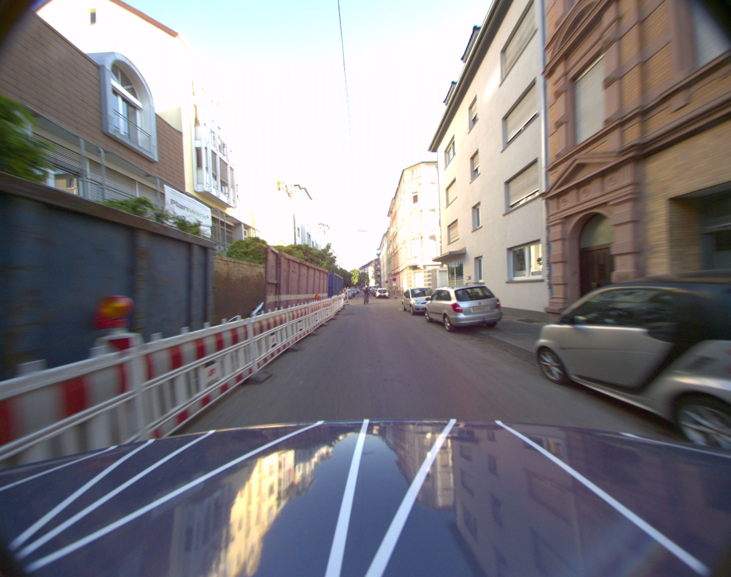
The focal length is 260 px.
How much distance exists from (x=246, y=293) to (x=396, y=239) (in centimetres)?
4151

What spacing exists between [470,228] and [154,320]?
14.8 metres

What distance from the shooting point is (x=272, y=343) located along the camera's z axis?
5.66 meters

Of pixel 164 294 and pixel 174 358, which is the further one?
pixel 164 294

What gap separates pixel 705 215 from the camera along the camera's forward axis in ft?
16.2

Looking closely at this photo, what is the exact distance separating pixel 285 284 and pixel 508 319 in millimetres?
9064

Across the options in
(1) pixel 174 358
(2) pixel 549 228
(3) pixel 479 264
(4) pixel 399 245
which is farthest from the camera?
(4) pixel 399 245

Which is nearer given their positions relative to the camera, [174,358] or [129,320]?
[129,320]

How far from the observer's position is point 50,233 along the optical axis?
1.93 metres

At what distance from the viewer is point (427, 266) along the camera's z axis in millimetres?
32375

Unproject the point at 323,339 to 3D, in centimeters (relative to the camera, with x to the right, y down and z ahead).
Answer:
(-147, 160, 860)

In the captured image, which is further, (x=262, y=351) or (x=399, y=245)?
(x=399, y=245)

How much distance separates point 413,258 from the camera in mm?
32348

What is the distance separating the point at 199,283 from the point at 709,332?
5753 millimetres

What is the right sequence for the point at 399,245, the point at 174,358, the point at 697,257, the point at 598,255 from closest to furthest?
the point at 174,358
the point at 697,257
the point at 598,255
the point at 399,245

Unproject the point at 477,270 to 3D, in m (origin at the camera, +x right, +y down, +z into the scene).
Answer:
(6.10, -1.15, 14.18)

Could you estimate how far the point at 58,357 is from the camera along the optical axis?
6.66 feet

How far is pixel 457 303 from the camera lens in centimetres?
799

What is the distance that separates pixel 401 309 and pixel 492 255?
781cm

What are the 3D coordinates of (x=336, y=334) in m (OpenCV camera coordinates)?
(-1.11, 1.58, 9.37)

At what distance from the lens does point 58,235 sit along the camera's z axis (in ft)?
6.56

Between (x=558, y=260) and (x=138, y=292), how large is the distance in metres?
9.59

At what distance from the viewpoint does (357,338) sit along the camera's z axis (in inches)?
332
